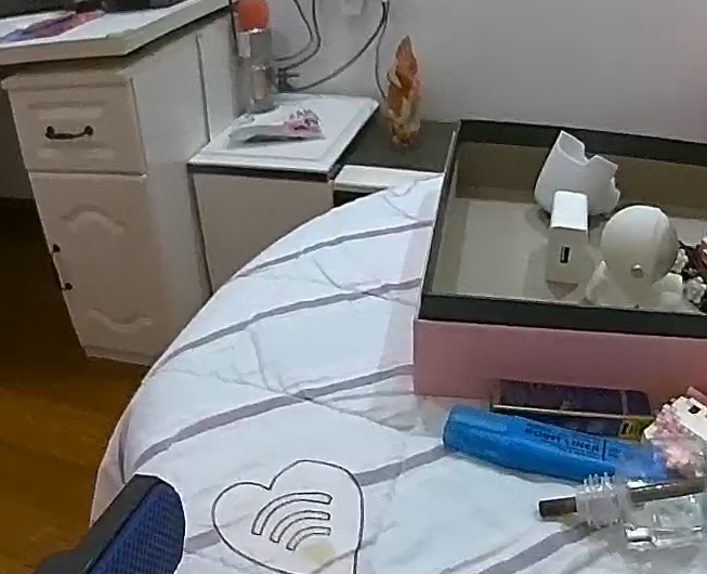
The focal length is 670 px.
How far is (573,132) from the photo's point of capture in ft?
1.560

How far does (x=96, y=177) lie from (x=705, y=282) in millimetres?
1094

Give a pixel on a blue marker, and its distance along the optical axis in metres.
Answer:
(535,442), 0.282 metres

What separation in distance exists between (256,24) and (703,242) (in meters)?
1.196

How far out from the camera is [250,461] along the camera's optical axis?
29.5 cm

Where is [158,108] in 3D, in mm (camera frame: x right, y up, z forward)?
(-366, 323, 1167)

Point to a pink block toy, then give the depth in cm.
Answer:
(697, 428), 26.7 cm

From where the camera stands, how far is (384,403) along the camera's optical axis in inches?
12.79

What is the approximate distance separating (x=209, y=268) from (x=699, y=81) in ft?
3.805

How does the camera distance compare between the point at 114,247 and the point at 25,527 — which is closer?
the point at 25,527

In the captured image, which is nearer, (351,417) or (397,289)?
(351,417)

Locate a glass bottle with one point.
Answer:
[643,507]

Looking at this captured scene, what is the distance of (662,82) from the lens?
1313 mm

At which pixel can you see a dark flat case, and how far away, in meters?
[570,401], 0.304 meters

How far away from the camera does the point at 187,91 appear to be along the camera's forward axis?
1.255 m

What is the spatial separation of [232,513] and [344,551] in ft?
0.171

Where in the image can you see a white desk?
[37, 63]

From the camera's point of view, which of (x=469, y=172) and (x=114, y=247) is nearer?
(x=469, y=172)

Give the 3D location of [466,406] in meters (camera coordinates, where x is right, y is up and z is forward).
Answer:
(0.051, -0.055, 0.301)

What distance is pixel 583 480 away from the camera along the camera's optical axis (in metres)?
0.275

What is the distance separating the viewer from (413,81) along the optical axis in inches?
51.14

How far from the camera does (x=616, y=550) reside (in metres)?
0.243
